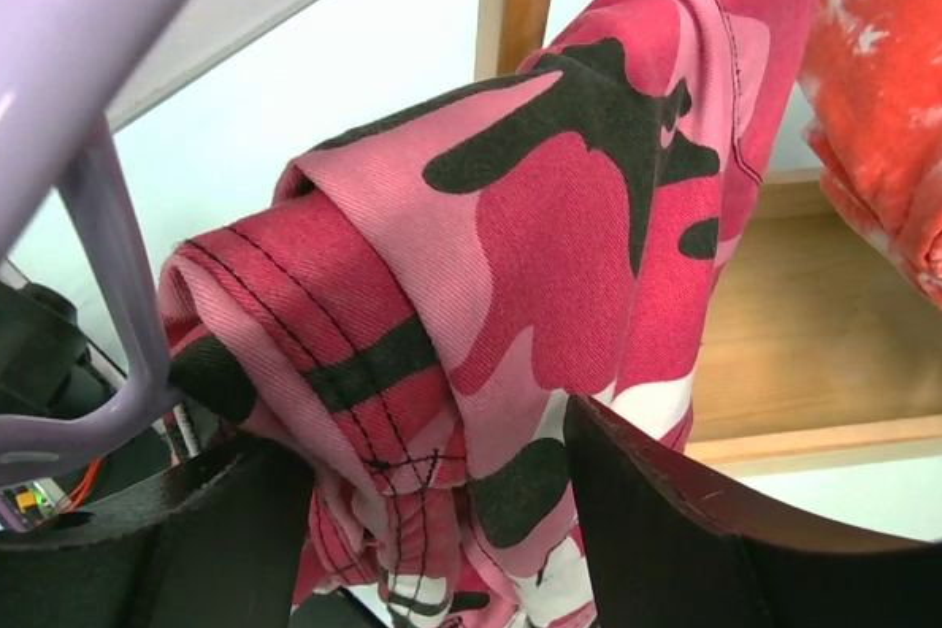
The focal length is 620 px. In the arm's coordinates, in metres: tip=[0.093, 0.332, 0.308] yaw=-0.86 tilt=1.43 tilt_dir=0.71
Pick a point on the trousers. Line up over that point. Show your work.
Trousers: at (566, 271)
Where the gripper would land: (441, 410)
Error right in the picture ≈ 0.029 m
Error up in the picture ≈ 0.020 m
Picture right, in the arm's axes = (cos(yaw), sin(yaw)) = (cos(-0.86), sin(-0.86)) = (0.652, -0.758)
Picture up, in the arm's axes = (-sin(yaw), cos(yaw)) = (0.758, 0.652)
Move = error right × picture right + error up × picture up = 0.029 × (0.652, -0.758) + 0.020 × (0.758, 0.652) = (0.034, -0.009) m
New position = tip + move = (0.093, 0.332) + (0.034, -0.009) = (0.127, 0.323) m
Distance to move = √(0.034² + (-0.009)²) = 0.035 m
Lined up before moving (within 0.02 m)? 0.035 ≥ 0.02, so no
